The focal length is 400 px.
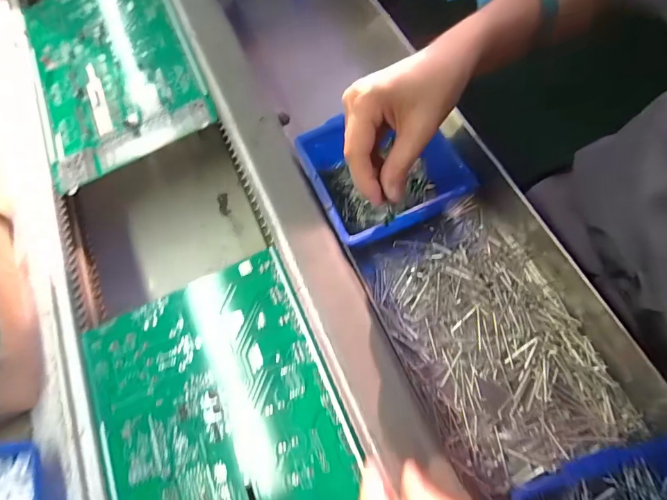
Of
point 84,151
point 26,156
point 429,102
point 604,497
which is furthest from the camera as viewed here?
point 26,156

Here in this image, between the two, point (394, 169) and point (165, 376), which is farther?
point (165, 376)

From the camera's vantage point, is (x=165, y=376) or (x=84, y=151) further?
(x=84, y=151)

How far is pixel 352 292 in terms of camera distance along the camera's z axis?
1.039 feet

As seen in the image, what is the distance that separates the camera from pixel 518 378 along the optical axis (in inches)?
13.13

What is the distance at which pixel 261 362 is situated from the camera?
317mm

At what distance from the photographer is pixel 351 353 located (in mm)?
301

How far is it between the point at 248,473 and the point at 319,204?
0.214m

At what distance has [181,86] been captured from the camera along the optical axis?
16.87 inches

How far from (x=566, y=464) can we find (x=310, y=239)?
255mm

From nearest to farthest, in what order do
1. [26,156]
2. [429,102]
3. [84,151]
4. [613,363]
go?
[429,102] < [613,363] < [84,151] < [26,156]

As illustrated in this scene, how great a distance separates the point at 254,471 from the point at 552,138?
1.655 feet

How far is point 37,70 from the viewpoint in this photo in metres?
0.473

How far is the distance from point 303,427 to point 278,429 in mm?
19

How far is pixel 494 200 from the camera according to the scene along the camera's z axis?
416 mm

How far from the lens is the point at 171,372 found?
32.1 centimetres

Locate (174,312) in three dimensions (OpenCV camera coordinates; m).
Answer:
(-0.137, 0.054, 0.340)

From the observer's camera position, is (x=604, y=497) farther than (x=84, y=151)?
No

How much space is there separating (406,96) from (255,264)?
183 mm

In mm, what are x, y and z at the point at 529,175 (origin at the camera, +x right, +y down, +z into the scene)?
(259, -99, 542)

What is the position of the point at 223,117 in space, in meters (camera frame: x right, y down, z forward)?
(-0.113, -0.136, 0.405)

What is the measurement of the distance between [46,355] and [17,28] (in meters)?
0.429

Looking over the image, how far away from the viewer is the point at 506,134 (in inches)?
20.67
